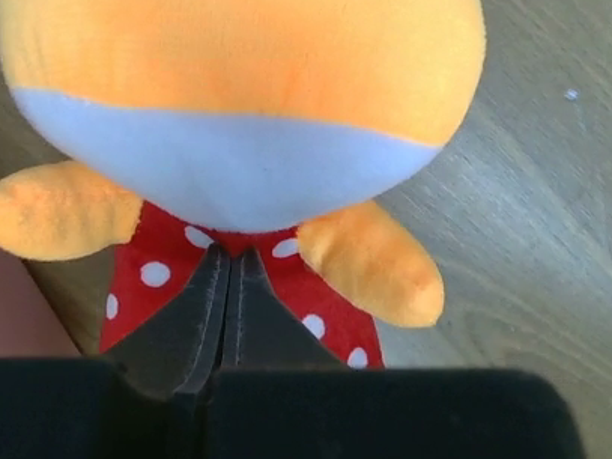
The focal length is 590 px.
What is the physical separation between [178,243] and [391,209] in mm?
90

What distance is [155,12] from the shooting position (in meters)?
0.092

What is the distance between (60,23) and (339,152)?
0.053m

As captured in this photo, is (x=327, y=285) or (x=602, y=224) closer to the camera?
(x=327, y=285)

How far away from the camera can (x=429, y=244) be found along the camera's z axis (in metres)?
0.221

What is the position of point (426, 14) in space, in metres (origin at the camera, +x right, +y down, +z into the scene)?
(0.021, -0.038, 0.104)

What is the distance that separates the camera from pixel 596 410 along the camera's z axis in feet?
0.831

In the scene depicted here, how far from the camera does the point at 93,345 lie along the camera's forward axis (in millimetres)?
225

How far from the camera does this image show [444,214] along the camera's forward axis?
0.712ft

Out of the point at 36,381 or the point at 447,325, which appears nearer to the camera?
the point at 36,381

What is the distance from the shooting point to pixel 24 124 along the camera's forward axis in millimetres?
194

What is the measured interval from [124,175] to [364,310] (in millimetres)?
71

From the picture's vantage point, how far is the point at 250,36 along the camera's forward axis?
0.096m

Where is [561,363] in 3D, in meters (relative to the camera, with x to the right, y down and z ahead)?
(0.100, 0.052, 0.244)

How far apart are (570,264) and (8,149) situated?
8.22 inches

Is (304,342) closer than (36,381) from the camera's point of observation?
No

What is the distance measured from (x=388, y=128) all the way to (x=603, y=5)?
0.131 meters

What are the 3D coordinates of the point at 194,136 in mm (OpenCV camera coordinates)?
(-20, -17, 103)

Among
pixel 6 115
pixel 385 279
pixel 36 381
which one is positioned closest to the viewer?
pixel 36 381

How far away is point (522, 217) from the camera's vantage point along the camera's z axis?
21.9 cm

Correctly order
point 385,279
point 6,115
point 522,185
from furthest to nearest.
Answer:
point 522,185
point 6,115
point 385,279

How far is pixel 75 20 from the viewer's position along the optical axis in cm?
9.2

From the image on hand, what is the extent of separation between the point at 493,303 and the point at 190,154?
0.162m
